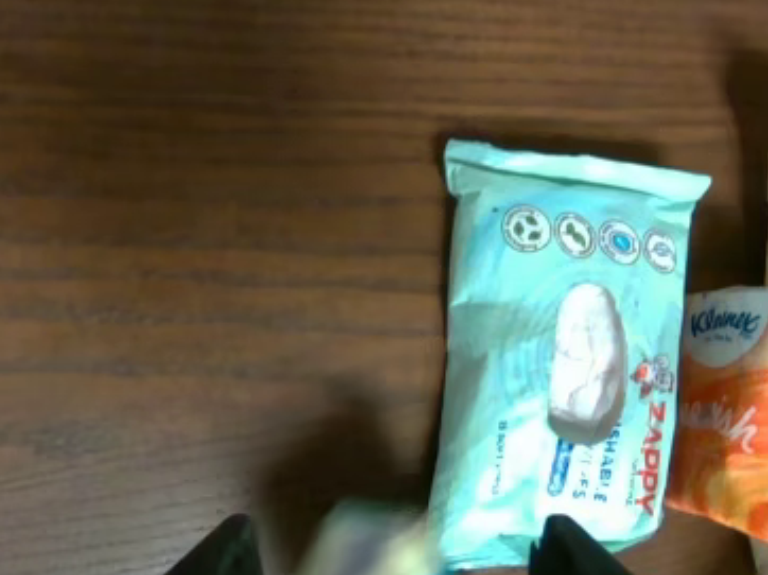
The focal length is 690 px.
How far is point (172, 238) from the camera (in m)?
0.189
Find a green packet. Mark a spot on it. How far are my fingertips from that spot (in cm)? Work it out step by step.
Where the fingertips would meet: pixel (383, 555), depth ≈ 9.5 cm
Green packet: pixel (571, 221), depth ≈ 19.9 cm
Ahead = object depth - fingertip depth = 19.9 - 9.5 = 10.4 cm
Right of the fingertips ≈ 5.3 cm
Down from the fingertips ≈ -6.0 cm
Distance = √(ahead² + right² + down²) = √(10.4² + 5.3² + (-6.0)²) = 13.1 cm
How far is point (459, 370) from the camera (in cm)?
20.0
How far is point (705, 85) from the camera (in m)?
0.246
